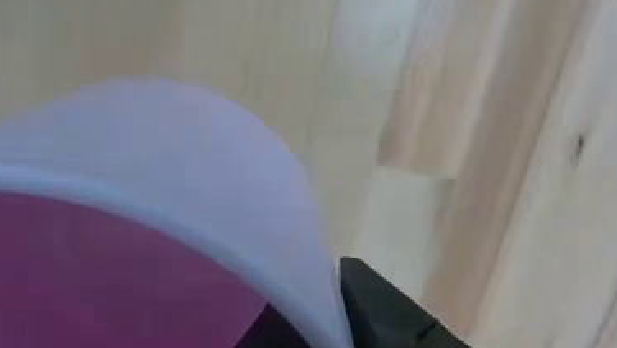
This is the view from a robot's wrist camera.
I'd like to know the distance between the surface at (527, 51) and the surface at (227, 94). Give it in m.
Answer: About 0.14m.
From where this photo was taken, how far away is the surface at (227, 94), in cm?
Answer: Roughly 25cm from the viewpoint.
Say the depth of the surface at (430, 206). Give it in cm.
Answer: Somewhere near 28cm.
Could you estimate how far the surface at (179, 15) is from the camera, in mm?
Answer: Close to 233mm.
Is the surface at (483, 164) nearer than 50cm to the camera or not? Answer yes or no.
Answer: yes
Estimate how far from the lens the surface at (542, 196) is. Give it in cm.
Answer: Depth: 29cm.
